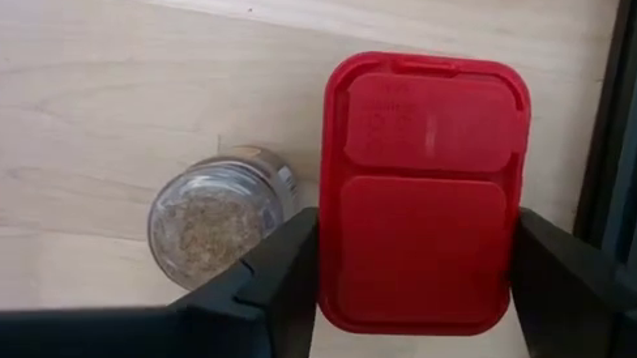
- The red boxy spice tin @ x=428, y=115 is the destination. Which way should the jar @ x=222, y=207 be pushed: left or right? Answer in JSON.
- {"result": "right"}
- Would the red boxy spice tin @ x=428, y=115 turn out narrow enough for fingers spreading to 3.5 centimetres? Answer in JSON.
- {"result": false}
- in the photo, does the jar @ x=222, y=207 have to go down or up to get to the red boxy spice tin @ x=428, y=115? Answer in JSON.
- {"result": "up"}
